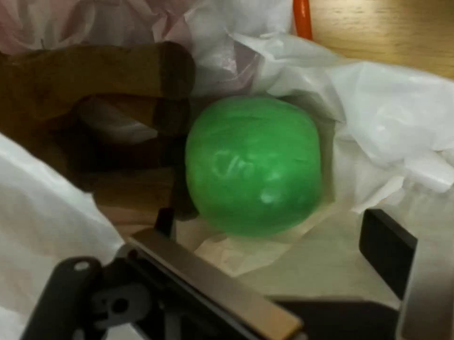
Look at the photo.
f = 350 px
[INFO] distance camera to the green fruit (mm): 164
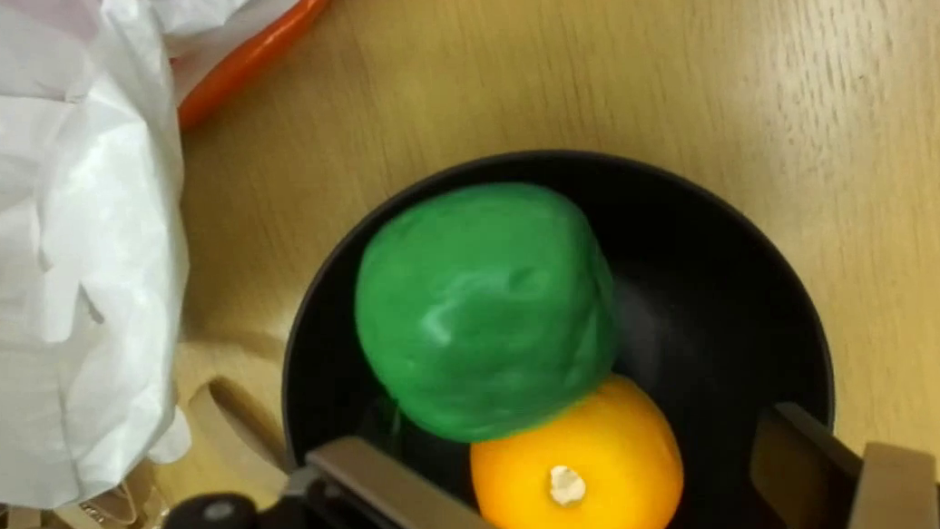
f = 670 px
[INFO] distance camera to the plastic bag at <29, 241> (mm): 219
